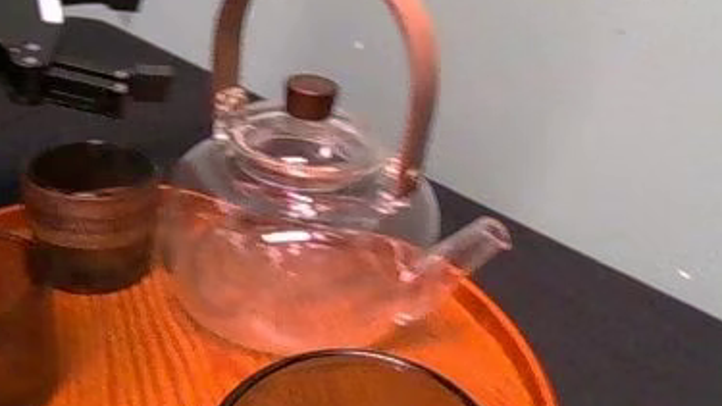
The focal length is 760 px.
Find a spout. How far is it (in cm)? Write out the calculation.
Position in the image: (464, 249)
Opposite edges: (410, 296), (499, 223)
Apparent span = sqrt((499 - 410)^2 + (296 - 223)^2) = 115 px
Real span ≈ 5.5 cm
Distance = focal length * real span / apparent span = 760 * 5.5 / 115 = 36.3 cm
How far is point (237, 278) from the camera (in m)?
0.359
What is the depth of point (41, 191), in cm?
38.2
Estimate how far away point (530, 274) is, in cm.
47.8
